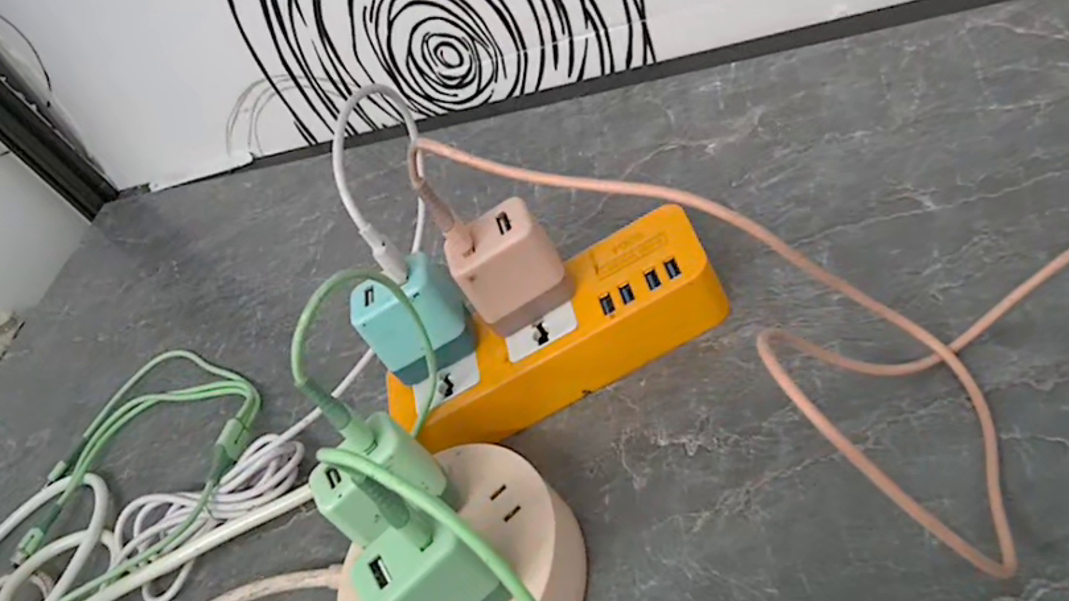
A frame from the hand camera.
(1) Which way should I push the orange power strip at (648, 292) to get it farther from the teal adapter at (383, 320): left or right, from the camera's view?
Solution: right
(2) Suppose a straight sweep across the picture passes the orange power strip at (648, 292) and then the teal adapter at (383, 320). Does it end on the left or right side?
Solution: left
